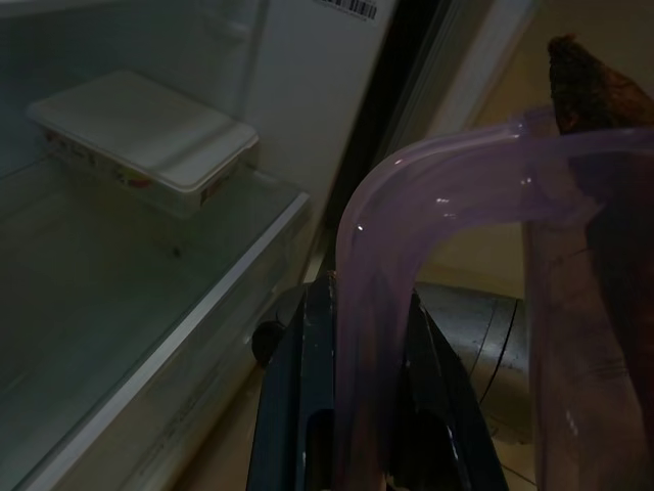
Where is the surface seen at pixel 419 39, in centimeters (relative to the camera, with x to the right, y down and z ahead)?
(8.8, -19.9, 38.9)

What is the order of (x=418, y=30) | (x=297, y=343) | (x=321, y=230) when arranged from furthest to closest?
(x=321, y=230) → (x=418, y=30) → (x=297, y=343)

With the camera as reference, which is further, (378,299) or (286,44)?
(286,44)

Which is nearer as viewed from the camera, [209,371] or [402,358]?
[402,358]

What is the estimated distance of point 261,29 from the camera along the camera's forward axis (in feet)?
1.362

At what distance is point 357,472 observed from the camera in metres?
0.069

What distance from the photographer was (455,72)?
0.391 m

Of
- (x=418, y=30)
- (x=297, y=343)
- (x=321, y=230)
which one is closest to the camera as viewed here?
(x=297, y=343)

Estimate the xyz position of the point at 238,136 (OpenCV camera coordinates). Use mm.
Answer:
(-104, -129, 478)

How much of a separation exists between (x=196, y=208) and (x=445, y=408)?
0.396 metres

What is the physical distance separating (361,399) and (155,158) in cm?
40.2

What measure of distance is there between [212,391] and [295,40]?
407mm

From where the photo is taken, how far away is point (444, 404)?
0.212 feet

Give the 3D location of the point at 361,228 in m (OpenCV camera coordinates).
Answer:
(0.006, -0.003, 0.074)

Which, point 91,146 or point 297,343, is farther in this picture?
point 91,146

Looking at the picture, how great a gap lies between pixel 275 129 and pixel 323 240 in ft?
0.569

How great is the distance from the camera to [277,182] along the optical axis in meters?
0.536

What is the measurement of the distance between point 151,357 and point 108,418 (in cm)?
5.2

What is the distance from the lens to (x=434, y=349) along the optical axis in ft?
0.235

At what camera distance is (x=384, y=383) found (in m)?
0.072

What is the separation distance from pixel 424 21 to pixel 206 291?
32.1 cm

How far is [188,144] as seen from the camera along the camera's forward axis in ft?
1.443

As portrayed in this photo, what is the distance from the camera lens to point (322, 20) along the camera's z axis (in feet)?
1.271
